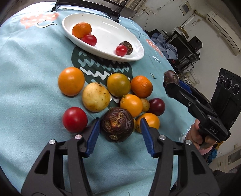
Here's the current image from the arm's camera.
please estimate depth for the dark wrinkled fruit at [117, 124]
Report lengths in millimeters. around 104 mm
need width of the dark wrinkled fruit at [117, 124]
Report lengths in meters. around 0.041 m
